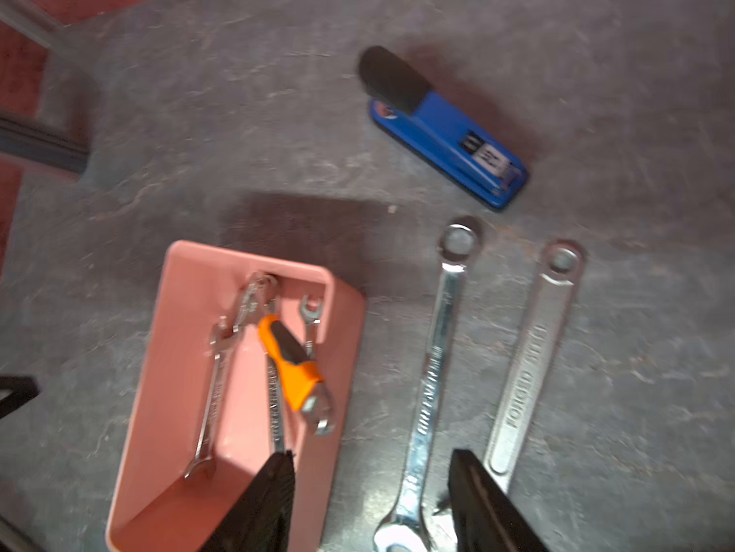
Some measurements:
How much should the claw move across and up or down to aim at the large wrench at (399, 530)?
Move 1.0 in to the right and 7.3 in down to align with the large wrench at (399, 530).
